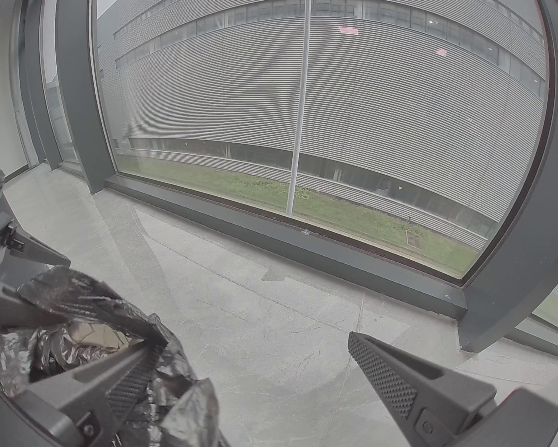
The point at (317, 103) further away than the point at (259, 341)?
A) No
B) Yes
B
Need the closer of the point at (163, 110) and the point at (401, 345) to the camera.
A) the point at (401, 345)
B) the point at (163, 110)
A
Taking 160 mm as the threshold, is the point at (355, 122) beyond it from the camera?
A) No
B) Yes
B
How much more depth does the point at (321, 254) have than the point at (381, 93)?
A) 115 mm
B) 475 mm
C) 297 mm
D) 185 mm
A
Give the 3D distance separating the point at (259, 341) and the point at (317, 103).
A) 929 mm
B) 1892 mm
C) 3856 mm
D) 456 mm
D
